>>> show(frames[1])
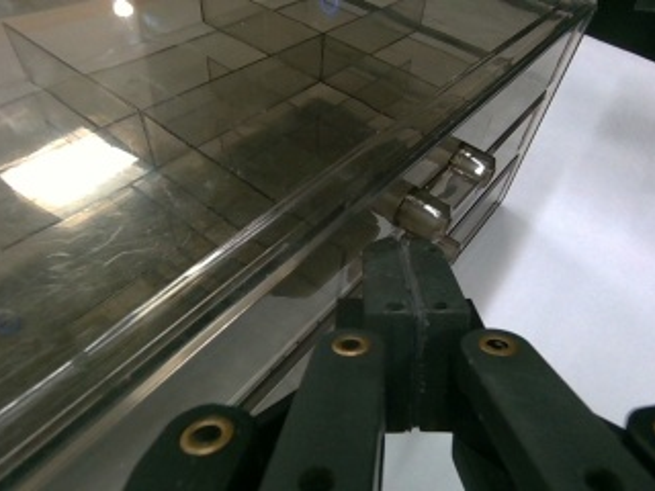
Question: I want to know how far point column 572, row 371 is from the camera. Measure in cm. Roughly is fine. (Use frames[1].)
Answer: 18

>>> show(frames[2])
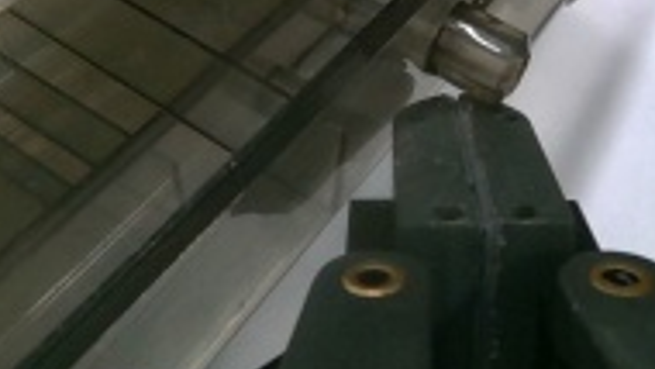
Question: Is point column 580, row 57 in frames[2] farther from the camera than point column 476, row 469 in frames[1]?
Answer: Yes.

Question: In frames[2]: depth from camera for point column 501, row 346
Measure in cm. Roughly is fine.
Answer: 8

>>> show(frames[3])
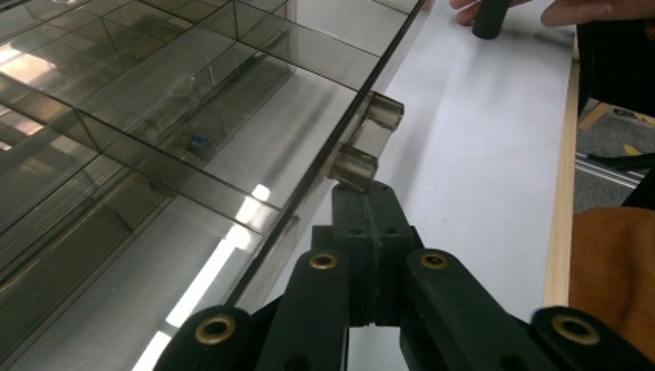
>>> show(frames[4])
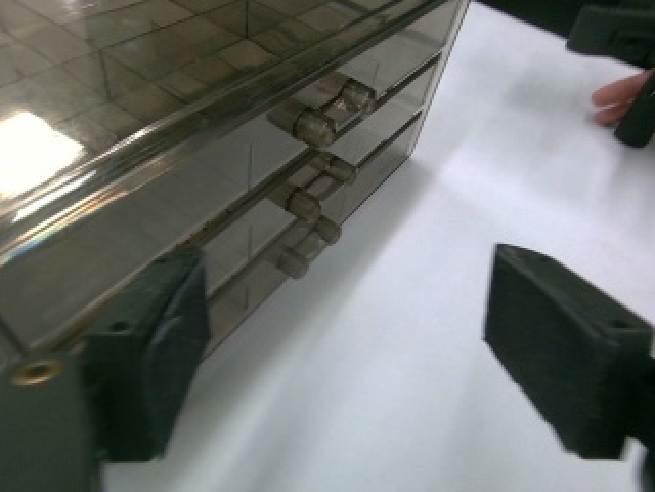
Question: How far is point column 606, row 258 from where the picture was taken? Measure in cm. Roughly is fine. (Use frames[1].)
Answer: 22

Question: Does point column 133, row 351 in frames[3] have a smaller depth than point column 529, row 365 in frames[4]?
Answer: No.

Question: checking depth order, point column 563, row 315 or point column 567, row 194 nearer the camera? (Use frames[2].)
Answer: point column 563, row 315

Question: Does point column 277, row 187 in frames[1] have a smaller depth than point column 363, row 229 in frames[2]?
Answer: No.

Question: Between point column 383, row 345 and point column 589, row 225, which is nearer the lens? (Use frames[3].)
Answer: point column 383, row 345

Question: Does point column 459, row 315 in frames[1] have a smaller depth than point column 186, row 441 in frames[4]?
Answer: Yes.

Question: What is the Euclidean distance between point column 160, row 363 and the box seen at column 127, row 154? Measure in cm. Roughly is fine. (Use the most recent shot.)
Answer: 4

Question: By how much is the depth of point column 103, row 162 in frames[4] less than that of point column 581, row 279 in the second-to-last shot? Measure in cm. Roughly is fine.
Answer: 18

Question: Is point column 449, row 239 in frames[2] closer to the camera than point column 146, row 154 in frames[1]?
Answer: Yes.

